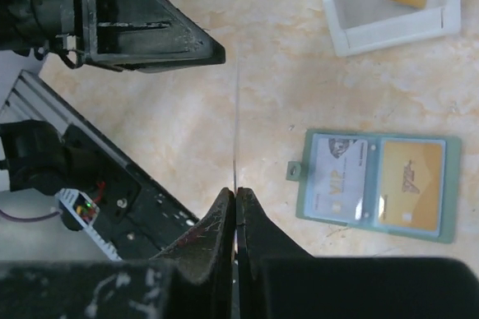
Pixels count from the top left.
Taking max over x of the image's centre point and the whitish VIP card at 338,169, which would be picked, the centre or the object? The object.
Does the whitish VIP card at 338,169 come before or after the image centre in a left-to-right scan? After.
